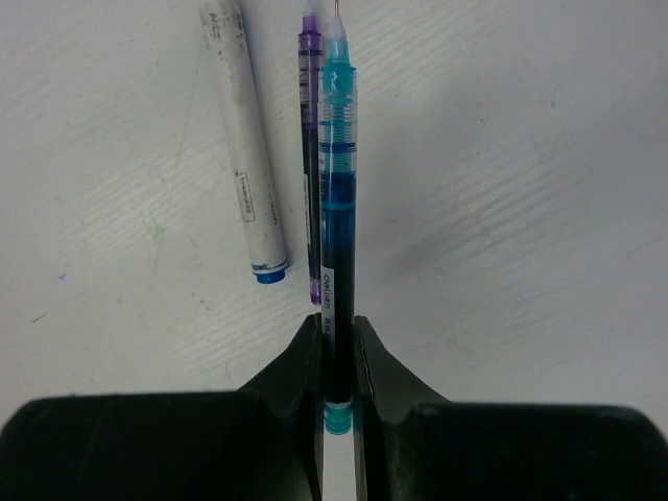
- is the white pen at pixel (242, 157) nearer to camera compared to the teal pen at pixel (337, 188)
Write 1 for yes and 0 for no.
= 0
